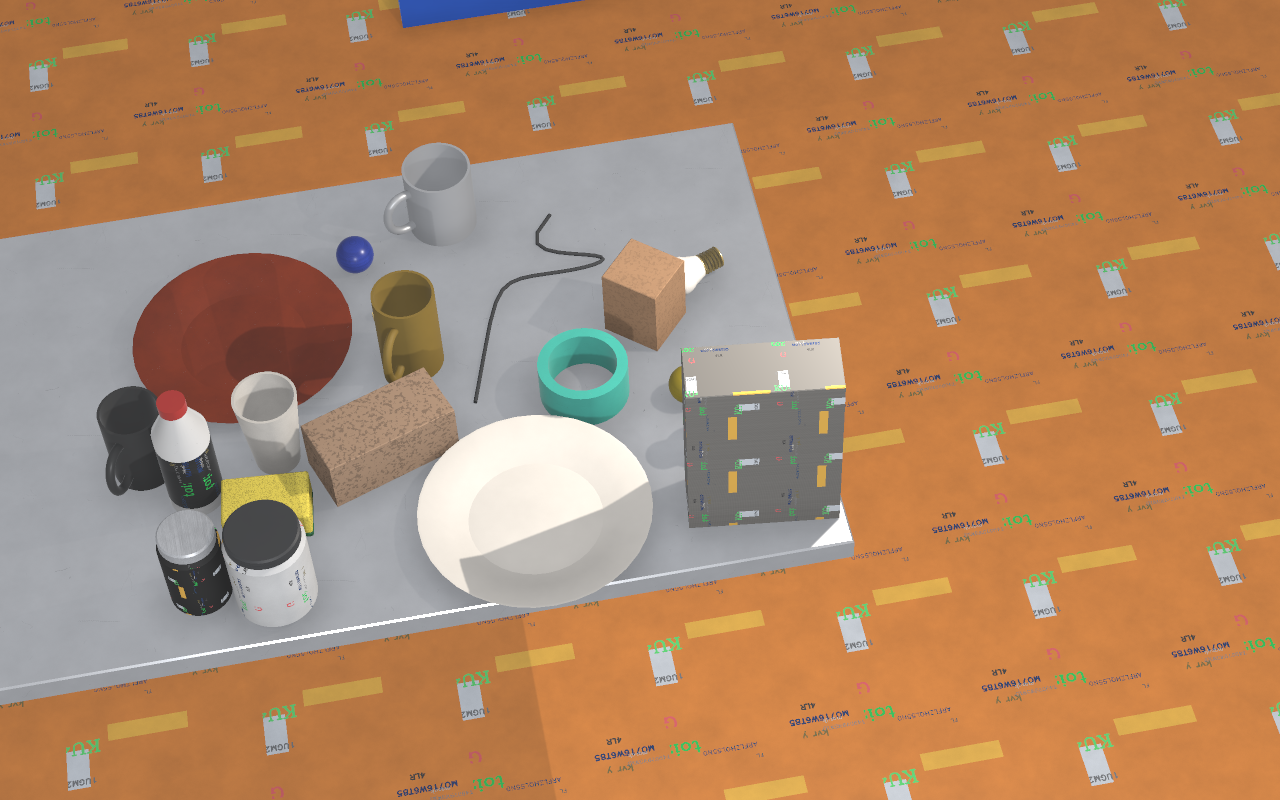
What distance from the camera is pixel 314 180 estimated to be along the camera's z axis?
14.036 feet

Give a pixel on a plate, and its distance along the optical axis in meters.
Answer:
(534,511), 2.722 meters

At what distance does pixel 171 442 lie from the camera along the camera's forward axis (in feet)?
8.67

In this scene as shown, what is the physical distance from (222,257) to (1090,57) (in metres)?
1.97

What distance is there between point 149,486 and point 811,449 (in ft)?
2.37

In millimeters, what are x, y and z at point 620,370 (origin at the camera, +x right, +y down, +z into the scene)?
(-21, -32, 2779)

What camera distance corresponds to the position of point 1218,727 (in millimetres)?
3580

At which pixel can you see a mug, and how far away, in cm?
(130, 439), 268.9 cm

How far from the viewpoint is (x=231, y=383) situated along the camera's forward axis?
2.84m

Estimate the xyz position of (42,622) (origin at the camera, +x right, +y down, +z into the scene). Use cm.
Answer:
(-62.3, 23.2, 266.1)

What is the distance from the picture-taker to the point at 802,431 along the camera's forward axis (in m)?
2.58

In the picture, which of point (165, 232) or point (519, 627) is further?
point (519, 627)

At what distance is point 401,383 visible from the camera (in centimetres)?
275.4

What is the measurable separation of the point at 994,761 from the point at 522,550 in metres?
1.12

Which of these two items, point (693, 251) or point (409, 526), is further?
point (693, 251)

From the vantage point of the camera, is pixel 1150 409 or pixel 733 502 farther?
pixel 1150 409

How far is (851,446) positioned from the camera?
3.90 meters

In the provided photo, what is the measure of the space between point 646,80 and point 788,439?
1903 millimetres

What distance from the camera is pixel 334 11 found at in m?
4.53
